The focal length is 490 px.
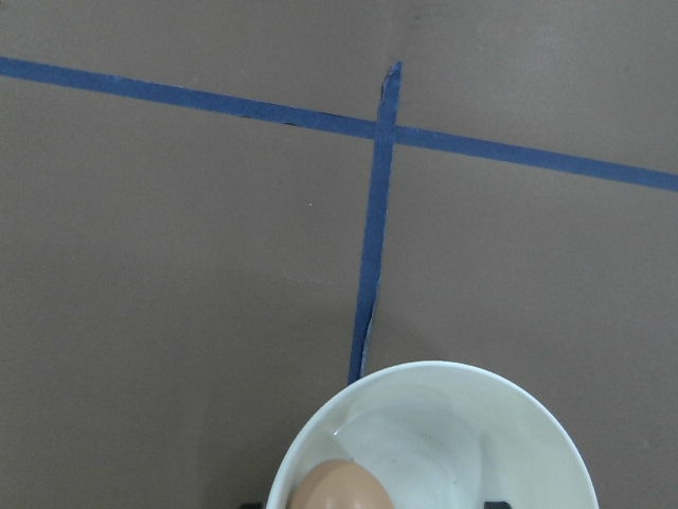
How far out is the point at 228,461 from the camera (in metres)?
0.210

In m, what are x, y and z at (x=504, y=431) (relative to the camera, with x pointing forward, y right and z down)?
(0.211, 0.071, 0.074)

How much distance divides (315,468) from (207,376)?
60mm

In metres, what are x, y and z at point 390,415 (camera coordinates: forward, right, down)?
(0.220, 0.023, 0.070)

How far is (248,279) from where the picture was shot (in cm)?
22.7

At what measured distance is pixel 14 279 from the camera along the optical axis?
21.3cm

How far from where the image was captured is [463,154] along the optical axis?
0.830 feet

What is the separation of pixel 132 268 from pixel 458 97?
18.3 cm

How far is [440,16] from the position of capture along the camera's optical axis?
0.880ft

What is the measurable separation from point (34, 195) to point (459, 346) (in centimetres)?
20.7

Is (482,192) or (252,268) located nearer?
(252,268)

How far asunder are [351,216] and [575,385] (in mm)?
135

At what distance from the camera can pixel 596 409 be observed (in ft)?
0.771

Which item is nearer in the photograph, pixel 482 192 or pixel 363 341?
pixel 363 341

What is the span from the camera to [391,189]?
0.801 feet

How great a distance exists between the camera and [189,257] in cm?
22.5

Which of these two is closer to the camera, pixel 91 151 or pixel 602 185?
pixel 91 151

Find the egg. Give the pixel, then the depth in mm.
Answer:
[339,488], 195 mm
